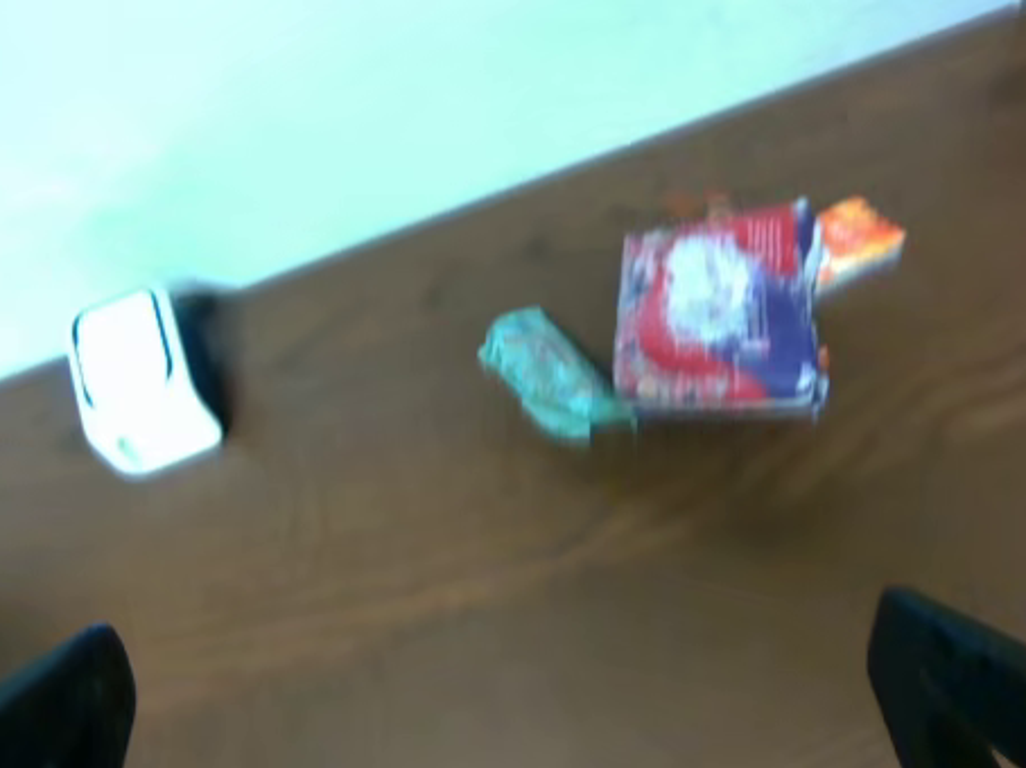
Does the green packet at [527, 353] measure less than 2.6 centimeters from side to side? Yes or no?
No
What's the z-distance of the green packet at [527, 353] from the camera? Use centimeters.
Approx. 50.6 centimeters
